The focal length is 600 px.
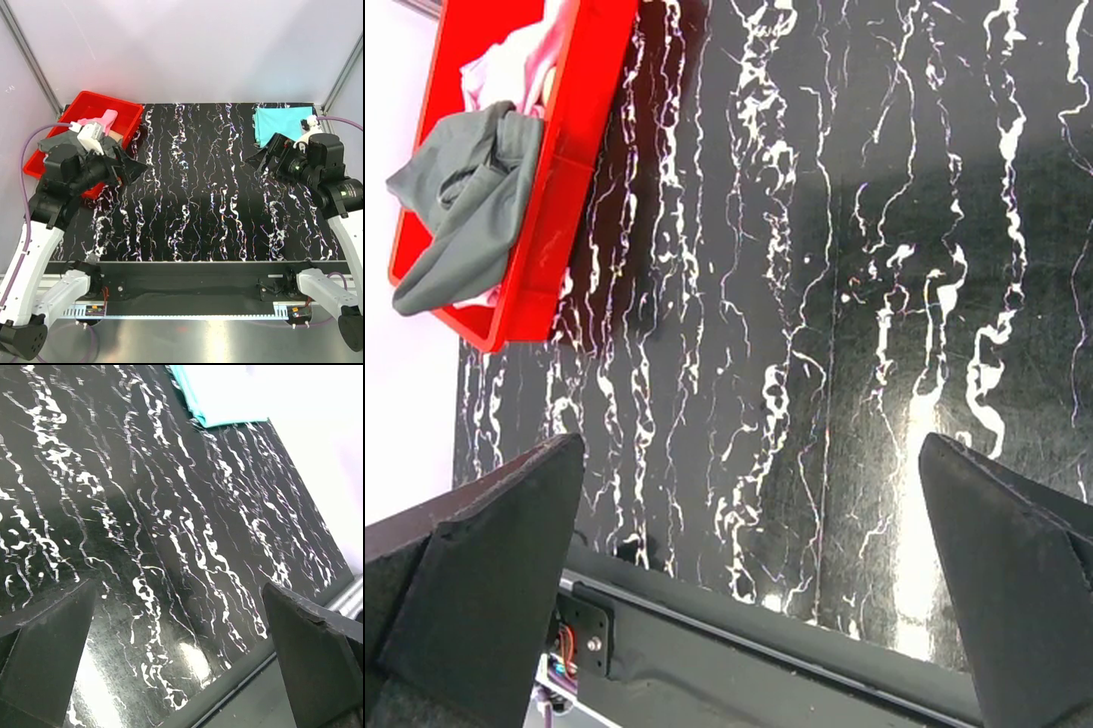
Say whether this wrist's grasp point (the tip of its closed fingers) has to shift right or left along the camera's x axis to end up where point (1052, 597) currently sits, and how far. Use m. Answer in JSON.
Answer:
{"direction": "right", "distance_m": 0.041}

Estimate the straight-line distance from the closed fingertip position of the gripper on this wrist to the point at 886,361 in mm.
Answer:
303

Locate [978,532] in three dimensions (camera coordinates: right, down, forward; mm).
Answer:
(47, 32, 110)

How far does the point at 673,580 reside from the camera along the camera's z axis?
0.558 meters

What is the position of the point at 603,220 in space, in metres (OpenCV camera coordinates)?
(-0.134, -0.154, 0.647)

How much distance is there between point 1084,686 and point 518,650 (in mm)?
94

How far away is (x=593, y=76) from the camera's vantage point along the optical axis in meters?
0.612

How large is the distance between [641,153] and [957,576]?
0.572 meters

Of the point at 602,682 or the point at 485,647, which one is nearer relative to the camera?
the point at 485,647

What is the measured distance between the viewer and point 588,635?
61.7 centimetres

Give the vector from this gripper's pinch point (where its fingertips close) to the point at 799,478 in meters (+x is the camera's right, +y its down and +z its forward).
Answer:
(0.052, 0.071, 0.325)

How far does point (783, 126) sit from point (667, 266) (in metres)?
0.169

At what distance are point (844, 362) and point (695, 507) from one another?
200mm

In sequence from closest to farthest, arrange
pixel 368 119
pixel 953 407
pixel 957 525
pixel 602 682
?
pixel 957 525 → pixel 953 407 → pixel 602 682 → pixel 368 119

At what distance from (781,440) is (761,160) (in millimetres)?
241

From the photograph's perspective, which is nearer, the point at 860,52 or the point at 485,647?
the point at 485,647

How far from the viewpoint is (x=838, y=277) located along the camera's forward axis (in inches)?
18.10

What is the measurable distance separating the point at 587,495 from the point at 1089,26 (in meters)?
0.588

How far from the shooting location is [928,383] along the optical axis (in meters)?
0.410

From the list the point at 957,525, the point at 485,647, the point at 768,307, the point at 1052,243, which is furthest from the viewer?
the point at 768,307

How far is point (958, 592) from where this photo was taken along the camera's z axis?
0.397 ft

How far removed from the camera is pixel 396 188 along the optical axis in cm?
70.4

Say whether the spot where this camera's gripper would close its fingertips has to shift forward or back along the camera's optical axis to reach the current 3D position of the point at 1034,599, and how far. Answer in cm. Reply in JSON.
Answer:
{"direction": "back", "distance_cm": 6.2}

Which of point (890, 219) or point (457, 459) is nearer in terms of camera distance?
point (890, 219)

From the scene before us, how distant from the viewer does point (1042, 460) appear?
1.182ft

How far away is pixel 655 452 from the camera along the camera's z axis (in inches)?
22.81

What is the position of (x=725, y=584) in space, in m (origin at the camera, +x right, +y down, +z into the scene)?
(-0.003, 0.193, 0.517)
